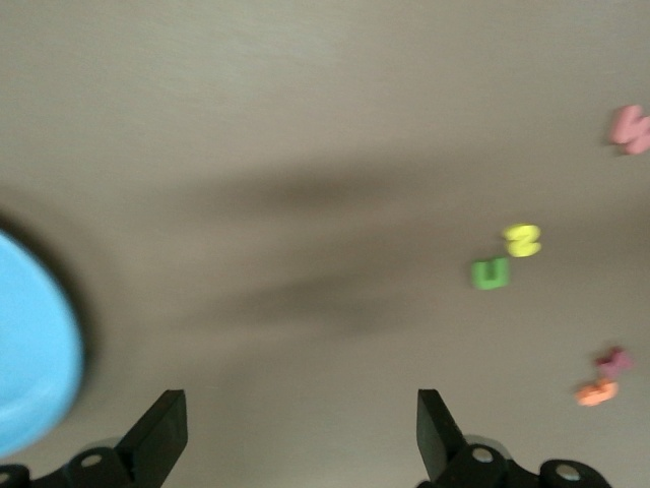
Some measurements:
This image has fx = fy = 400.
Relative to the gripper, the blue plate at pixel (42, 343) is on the left.
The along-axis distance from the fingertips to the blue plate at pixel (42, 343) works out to 0.108 m.
